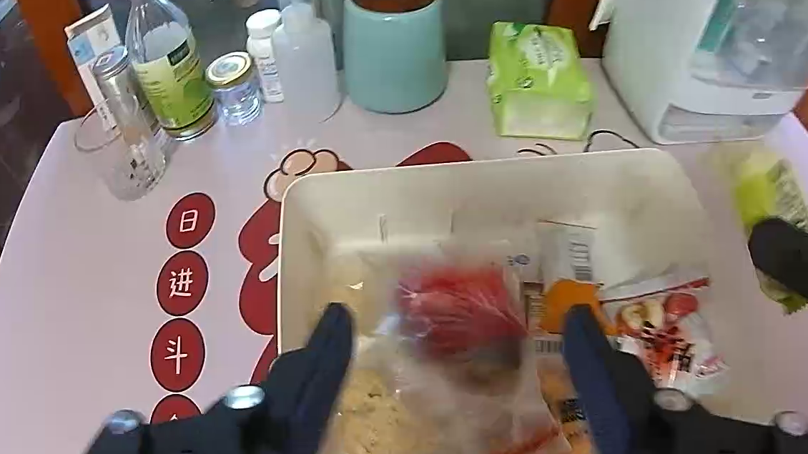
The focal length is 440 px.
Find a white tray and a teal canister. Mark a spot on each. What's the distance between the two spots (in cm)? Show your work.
White tray: at (313, 232), depth ≈ 33.4 cm
Teal canister: at (393, 39), depth ≈ 39.0 cm
Difference in the image plane ≈ 18.4 cm
Depth difference = 39.0 − 33.4 = 5.6 cm
Total distance = √(difference in the image plane² + depth difference²) = √(18.4² + 5.6²) = 19.2 cm
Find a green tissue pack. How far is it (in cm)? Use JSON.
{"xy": [538, 79], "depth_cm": 41.5}
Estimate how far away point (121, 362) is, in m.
0.280
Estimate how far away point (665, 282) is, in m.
0.318
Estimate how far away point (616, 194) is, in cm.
37.7
